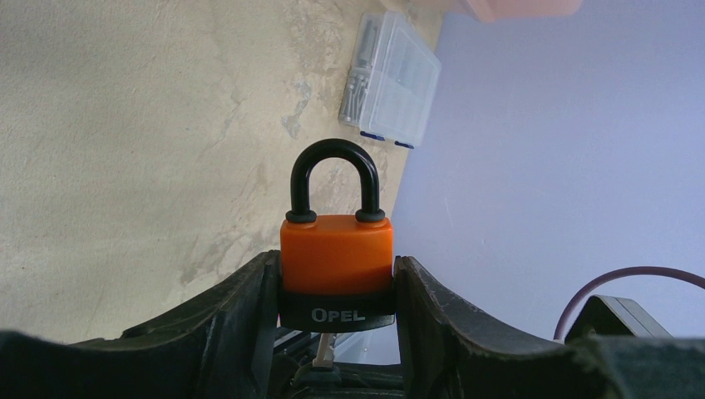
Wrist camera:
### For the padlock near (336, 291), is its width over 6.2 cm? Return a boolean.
false

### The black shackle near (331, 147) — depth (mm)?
123 mm.

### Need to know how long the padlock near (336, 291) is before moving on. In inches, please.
2.7 in end to end.

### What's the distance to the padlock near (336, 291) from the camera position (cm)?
That's 12.8 cm.

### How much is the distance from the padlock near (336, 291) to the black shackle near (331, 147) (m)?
roughly 0.051 m

